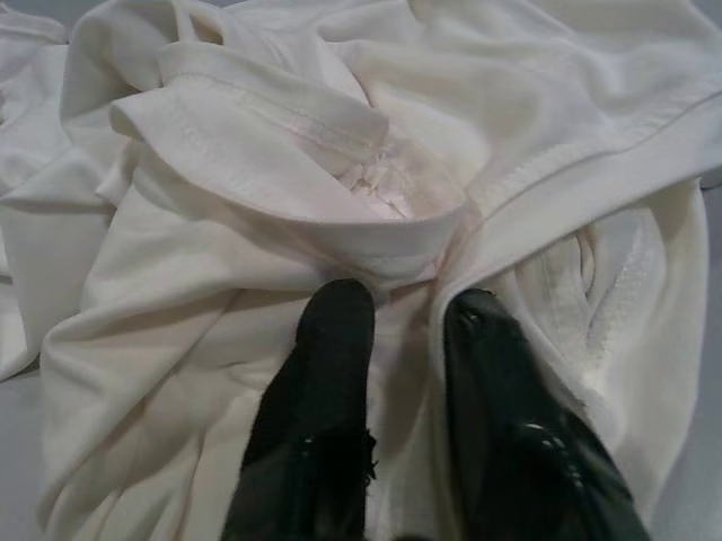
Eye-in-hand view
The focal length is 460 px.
The range from the camera to pixel (x=36, y=32) is 259 mm.
In terms of distance to the camera, between pixel (x=624, y=37) and pixel (x=430, y=338) the larger belongs to pixel (x=624, y=37).
Pixel (x=165, y=232) has a depth from the camera of 104 mm.
The z-distance from the camera to pixel (x=476, y=80) is 128 mm.
